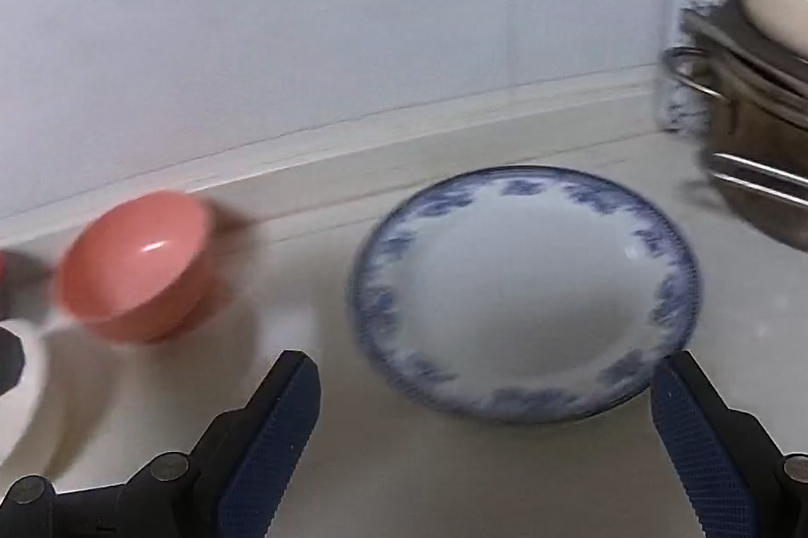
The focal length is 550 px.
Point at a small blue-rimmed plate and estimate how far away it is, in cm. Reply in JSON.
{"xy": [523, 295], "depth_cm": 31.9}
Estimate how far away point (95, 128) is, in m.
0.312
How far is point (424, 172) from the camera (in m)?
0.405
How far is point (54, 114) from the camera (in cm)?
29.3
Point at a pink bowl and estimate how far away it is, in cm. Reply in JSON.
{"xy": [136, 272], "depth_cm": 32.7}
